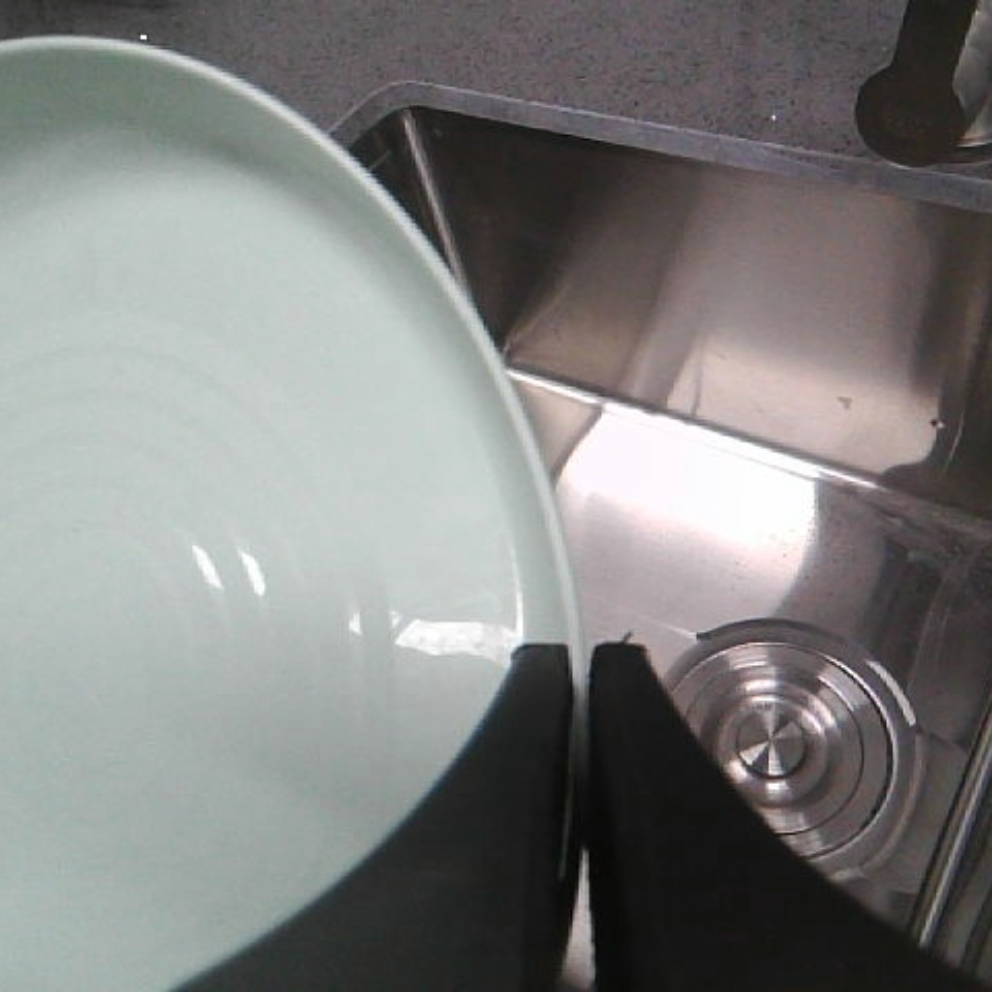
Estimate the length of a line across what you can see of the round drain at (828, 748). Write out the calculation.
True size: about 13.0 cm
Opposite edges: (722, 626), (902, 834)
Size in the image = sqrt((902 - 722)^2 + (834 - 626)^2) = 275 px
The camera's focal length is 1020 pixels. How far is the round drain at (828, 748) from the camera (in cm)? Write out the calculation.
Distance = focal length * true size / size in the image = 1020 * 13.0 / 275 = 48.2 cm
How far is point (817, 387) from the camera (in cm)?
54.6
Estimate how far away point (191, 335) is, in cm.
15.8
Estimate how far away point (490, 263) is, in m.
0.61
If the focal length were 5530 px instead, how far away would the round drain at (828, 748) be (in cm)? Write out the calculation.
Distance = focal length * true size / size in the image = 5530 * 13.0 / 275 = 261.4 cm
